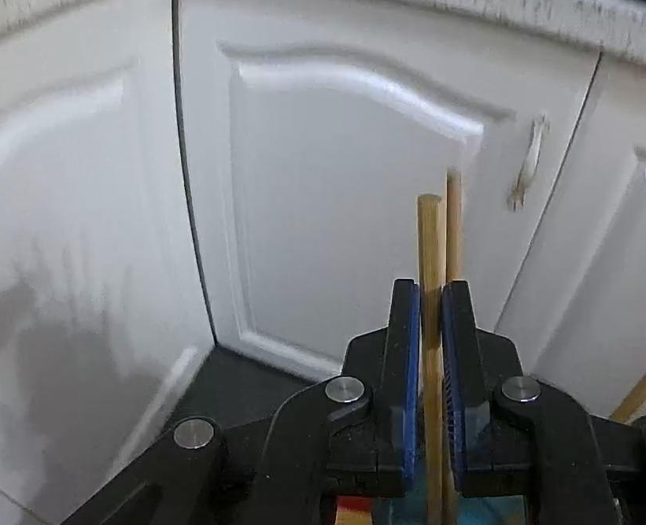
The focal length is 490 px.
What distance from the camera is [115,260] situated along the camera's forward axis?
55.3 centimetres

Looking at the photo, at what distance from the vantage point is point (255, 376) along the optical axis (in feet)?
2.923

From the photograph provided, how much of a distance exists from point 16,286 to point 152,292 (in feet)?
0.852

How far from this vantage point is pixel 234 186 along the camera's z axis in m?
0.623

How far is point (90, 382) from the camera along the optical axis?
55.4 centimetres

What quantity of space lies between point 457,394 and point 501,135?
1.330 feet

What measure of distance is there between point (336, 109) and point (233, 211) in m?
0.232

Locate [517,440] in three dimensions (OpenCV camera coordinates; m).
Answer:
(0.031, 0.031, 0.074)

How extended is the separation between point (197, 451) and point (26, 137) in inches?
15.67

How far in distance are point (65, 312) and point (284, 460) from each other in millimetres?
501

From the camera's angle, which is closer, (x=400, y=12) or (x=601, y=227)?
(x=400, y=12)

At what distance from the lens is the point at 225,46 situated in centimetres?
48.8

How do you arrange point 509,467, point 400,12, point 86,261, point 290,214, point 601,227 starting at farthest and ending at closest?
point 290,214, point 86,261, point 601,227, point 400,12, point 509,467

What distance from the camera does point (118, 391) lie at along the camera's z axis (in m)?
0.628

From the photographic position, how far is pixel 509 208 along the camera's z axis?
486 millimetres

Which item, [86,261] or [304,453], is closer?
[304,453]

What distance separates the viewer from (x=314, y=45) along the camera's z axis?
447 millimetres

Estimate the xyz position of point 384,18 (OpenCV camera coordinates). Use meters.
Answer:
(0.050, -0.222, 0.401)

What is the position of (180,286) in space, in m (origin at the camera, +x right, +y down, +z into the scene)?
(-0.220, 0.042, 0.726)

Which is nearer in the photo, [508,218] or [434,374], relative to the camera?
[434,374]

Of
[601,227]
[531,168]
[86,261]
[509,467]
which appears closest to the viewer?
[509,467]

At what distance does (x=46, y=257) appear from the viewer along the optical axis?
1.425 ft

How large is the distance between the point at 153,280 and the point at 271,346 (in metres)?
0.260
